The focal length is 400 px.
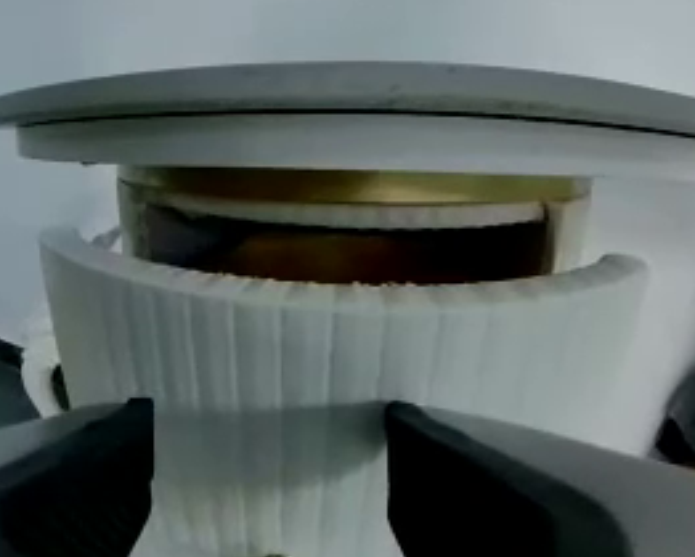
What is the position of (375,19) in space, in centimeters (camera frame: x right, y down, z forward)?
(6.2, -42.0, 58.2)

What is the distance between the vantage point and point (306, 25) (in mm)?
595

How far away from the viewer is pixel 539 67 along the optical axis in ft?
1.914

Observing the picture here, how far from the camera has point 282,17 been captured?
593 millimetres

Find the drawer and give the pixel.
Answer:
[346,324]

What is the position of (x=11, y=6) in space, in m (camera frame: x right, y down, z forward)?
(-0.799, -0.650, 0.608)

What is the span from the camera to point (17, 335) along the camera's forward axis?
0.951m

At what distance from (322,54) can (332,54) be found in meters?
0.018

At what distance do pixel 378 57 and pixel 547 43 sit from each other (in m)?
0.281

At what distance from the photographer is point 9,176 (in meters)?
0.770

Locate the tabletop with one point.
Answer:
[465,96]

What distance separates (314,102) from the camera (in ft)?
0.245

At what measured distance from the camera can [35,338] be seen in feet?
1.944

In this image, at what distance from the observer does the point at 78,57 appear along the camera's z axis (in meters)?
0.646
